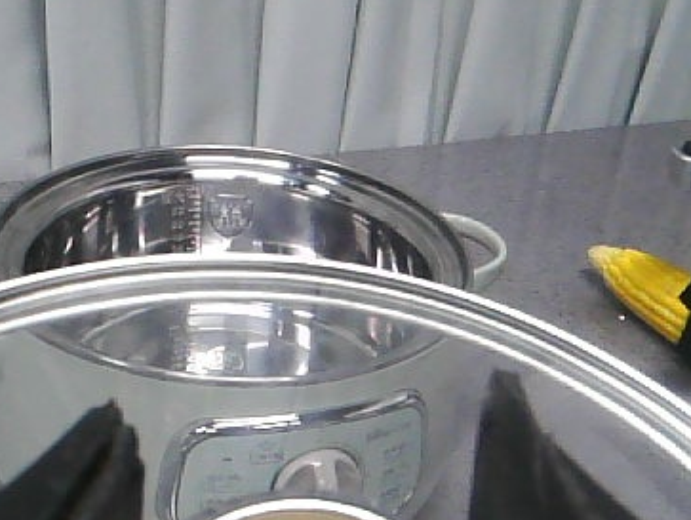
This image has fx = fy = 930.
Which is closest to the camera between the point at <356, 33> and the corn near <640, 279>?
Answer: the corn near <640, 279>
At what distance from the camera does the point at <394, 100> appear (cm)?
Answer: 94.4 centimetres
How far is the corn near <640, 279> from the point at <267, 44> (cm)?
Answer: 38.7 centimetres
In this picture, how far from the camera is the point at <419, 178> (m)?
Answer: 0.900 metres
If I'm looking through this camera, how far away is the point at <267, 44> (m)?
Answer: 0.846 metres
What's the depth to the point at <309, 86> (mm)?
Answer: 884 millimetres
